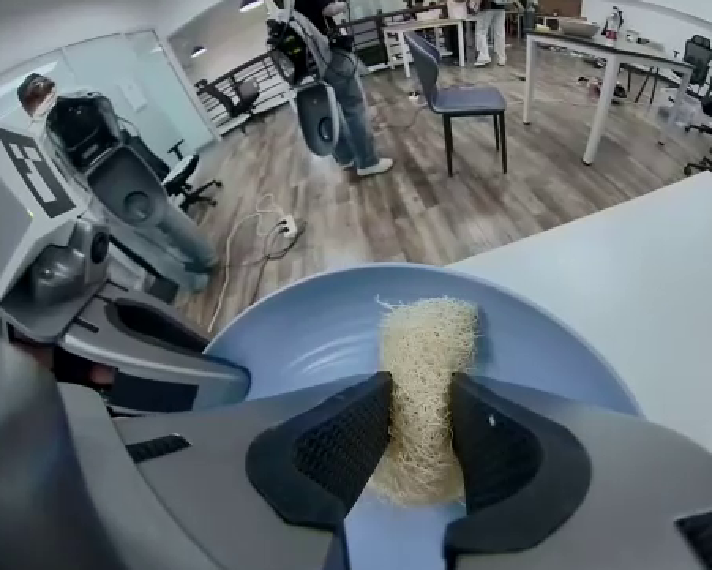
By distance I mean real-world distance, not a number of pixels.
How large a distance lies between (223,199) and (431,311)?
272.0cm

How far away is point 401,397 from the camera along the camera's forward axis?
0.104 metres

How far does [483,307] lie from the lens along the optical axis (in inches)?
4.41

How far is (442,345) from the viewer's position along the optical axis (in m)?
0.102

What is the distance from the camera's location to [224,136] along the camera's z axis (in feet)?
13.368

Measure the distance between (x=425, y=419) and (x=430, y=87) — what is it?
1.299m

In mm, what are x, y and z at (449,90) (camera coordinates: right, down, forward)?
(487, -1150, 1063)

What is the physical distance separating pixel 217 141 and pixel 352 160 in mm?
4107

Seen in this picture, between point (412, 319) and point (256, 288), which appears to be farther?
point (256, 288)

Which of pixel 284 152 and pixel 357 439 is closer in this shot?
pixel 357 439

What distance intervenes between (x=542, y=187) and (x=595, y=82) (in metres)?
2.368

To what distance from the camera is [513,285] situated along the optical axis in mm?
126

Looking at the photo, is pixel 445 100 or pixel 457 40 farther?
pixel 457 40

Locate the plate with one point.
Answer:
(535,340)

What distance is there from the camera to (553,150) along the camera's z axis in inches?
43.27

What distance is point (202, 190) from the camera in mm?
2491

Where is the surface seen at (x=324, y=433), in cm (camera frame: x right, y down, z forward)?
(-1.2, 4.6, 7.2)

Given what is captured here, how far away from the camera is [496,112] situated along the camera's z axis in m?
0.860
